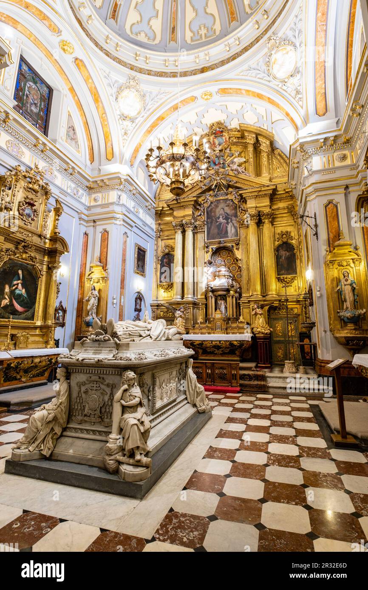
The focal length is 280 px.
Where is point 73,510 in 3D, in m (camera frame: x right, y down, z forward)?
(-0.80, 1.56, 2.04)

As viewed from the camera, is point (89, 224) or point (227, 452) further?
point (89, 224)

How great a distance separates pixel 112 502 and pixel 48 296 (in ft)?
21.3

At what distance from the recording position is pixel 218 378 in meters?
6.93

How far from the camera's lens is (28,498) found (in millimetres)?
2186

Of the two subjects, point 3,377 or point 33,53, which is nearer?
point 3,377

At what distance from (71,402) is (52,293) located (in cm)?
551

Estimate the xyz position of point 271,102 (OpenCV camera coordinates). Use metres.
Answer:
(2.92, -6.45, 9.47)

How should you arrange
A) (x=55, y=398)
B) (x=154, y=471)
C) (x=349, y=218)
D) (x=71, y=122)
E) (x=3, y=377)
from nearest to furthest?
(x=154, y=471) < (x=55, y=398) < (x=3, y=377) < (x=349, y=218) < (x=71, y=122)

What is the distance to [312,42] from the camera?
24.7 feet

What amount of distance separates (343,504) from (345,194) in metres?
7.09

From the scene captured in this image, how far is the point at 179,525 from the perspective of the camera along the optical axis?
1895 mm

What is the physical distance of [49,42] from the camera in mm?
7992

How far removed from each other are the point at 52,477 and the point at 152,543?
121 cm

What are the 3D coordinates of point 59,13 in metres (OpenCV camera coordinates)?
(-3.28, -7.42, 7.46)

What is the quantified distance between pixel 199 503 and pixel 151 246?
1178 cm

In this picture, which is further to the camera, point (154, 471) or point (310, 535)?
point (154, 471)

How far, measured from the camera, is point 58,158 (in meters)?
8.65

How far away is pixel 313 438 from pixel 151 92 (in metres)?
11.8

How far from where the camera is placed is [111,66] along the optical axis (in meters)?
9.36

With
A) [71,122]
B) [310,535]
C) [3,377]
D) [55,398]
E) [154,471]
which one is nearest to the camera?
[310,535]

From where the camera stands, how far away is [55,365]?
7023 mm

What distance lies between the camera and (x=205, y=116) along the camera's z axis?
11.6m
